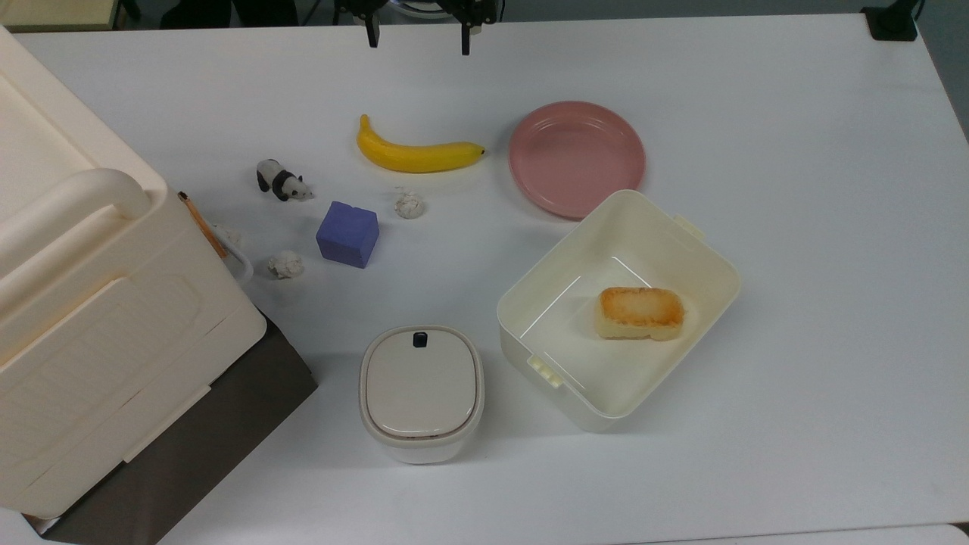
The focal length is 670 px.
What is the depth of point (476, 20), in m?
0.633
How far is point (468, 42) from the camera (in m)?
0.661
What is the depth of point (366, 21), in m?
0.643
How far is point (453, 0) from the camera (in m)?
0.616
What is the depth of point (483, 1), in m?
0.606
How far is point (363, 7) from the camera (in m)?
0.627
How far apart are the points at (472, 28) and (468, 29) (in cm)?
0.4
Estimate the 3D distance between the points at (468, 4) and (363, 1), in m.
0.098
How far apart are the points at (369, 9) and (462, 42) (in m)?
0.093
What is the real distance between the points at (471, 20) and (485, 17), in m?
0.014
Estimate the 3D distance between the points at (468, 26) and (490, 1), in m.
0.038
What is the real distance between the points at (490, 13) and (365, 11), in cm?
11.8
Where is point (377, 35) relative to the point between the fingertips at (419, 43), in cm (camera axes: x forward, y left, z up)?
-0.4, 4.2, 0.6
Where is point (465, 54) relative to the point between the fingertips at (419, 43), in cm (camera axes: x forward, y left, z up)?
-0.9, -4.6, -1.3
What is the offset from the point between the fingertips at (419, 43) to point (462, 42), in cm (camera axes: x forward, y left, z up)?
-2.2, -4.4, -0.6
